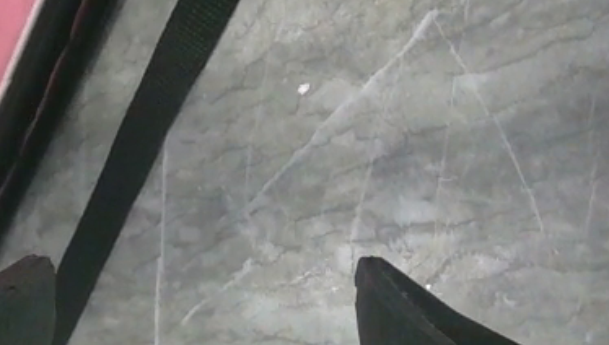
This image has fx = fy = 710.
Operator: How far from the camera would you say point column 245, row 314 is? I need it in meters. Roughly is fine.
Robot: That's 0.26 meters.
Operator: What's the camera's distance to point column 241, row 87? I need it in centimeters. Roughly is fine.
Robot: Estimated at 24 centimeters.
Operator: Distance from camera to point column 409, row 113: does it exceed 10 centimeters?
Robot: Yes.
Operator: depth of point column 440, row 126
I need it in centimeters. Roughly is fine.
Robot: It's 21 centimeters away.
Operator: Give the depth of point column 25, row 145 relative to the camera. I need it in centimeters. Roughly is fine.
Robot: I'd say 28 centimeters.
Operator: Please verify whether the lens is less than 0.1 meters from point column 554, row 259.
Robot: No.
